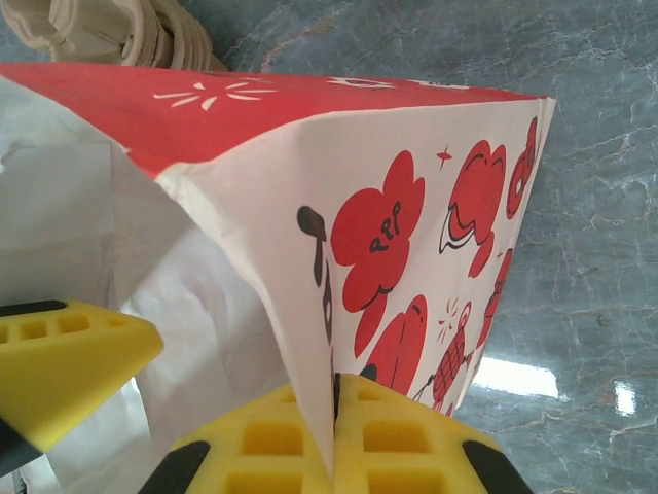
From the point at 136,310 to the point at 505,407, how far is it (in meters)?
0.298

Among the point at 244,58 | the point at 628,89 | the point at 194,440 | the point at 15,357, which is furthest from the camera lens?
the point at 244,58

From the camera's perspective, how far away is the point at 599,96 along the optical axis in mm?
273

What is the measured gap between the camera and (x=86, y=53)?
0.334 metres

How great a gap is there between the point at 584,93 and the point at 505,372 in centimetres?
22.0

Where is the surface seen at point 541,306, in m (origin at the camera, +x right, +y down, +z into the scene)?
(0.162, 0.049, 0.311)

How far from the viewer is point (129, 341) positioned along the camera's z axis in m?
0.150

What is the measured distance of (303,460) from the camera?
0.059m

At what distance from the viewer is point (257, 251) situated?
0.176 feet

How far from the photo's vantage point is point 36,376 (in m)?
0.136

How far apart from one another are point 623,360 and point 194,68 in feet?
1.307

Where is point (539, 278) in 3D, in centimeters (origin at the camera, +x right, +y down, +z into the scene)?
(15.9, 2.7, 30.8)

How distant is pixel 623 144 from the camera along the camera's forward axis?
27.2 cm

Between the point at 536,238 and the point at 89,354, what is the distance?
0.294 metres

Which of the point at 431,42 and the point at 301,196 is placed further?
the point at 431,42

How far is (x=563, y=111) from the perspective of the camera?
28.2cm

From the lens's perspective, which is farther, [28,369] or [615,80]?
[615,80]

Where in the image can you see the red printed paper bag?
(391, 237)
